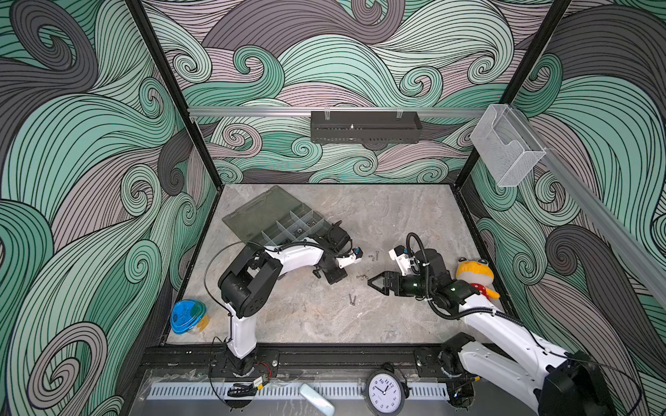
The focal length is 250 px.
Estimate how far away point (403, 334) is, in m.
0.807
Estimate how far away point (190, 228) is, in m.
1.039
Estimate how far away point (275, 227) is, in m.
1.046
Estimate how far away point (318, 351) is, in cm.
77.9
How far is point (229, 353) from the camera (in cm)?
64.6
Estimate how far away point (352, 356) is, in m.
0.781
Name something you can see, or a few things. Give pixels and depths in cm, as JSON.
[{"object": "blue lid fruit cup", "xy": [188, 316], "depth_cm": 74.2}]
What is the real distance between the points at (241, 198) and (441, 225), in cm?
91.1
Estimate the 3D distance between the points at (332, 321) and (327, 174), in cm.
66.1
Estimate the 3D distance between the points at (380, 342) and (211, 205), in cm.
94.1
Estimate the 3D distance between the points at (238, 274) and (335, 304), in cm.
46.0
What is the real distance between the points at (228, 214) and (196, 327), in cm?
47.2
